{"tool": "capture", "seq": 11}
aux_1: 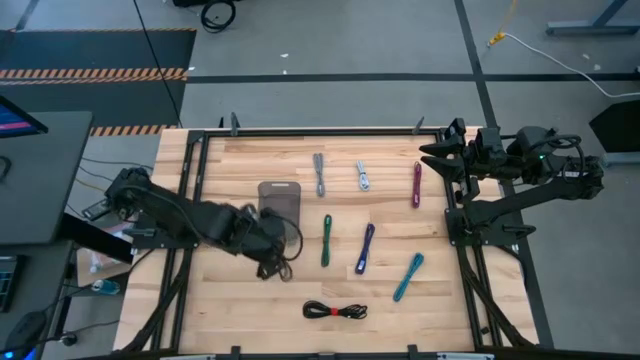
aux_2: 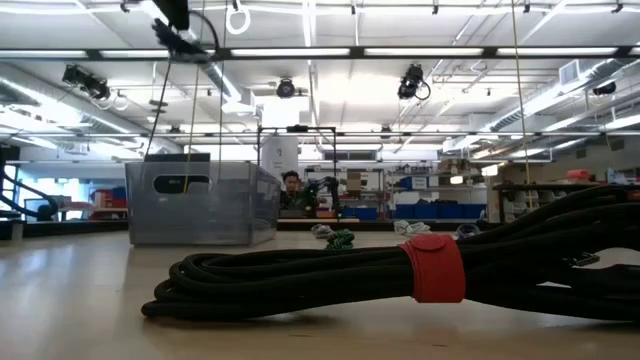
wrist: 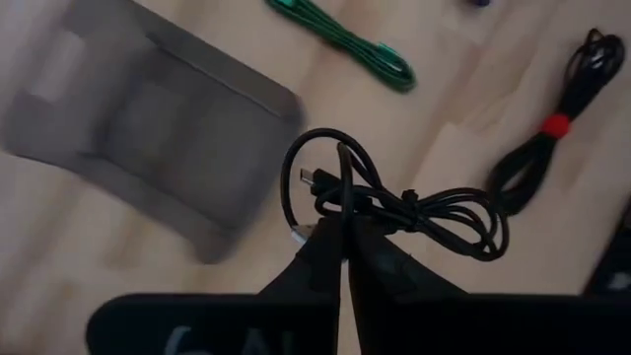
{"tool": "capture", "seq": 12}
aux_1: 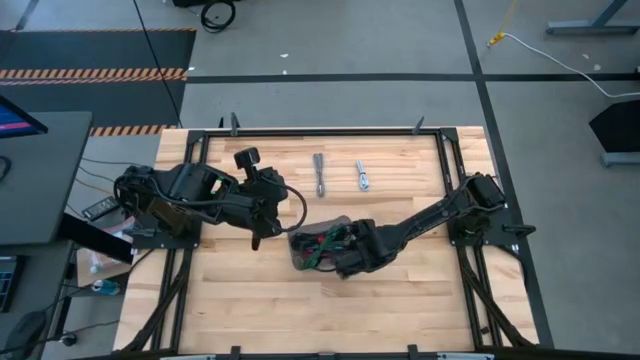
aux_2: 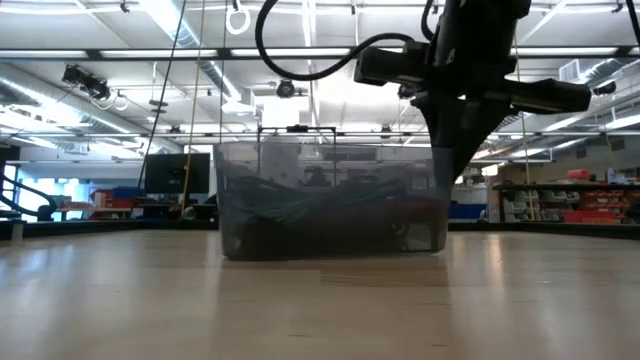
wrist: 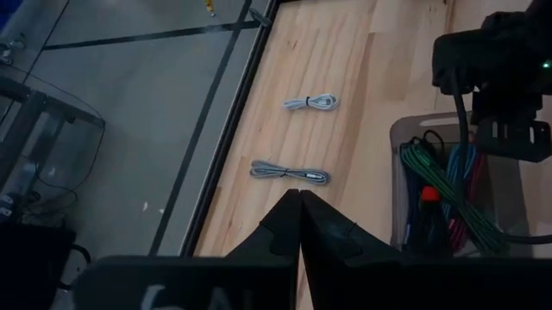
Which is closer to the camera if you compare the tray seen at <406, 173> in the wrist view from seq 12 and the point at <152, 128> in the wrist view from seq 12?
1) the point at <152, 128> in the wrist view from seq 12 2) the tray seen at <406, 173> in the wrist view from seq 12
2
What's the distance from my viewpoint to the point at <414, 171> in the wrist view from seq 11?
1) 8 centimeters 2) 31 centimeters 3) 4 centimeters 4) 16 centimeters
2
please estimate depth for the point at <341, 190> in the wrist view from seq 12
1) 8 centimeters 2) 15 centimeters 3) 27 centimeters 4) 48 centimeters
4
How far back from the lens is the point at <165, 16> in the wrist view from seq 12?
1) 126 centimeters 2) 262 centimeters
2
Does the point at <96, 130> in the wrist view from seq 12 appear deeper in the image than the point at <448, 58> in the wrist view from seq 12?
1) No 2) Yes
2
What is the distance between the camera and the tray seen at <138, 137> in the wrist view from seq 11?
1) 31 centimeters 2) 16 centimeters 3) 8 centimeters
1
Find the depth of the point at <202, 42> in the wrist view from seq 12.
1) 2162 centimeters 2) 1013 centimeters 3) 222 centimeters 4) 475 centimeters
3
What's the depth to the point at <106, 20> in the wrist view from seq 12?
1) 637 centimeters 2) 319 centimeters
2
